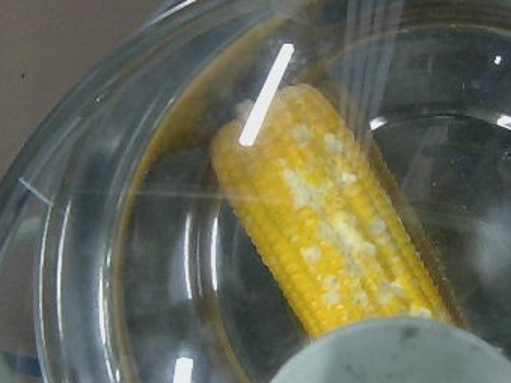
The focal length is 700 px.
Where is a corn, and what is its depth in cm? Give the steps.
Location: (308, 198)
Edge pixels: (267, 264), (387, 194)
Span in pixels = √((387 − 267)² + (264 − 194)²) = 139 px
Actual span ≈ 4.9 cm
Depth = focal length × actual span ÷ span in pixels = 700 × 4.9 ÷ 139 = 24.7 cm
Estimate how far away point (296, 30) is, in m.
0.212
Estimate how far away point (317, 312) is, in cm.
24.4
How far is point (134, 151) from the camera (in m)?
0.215
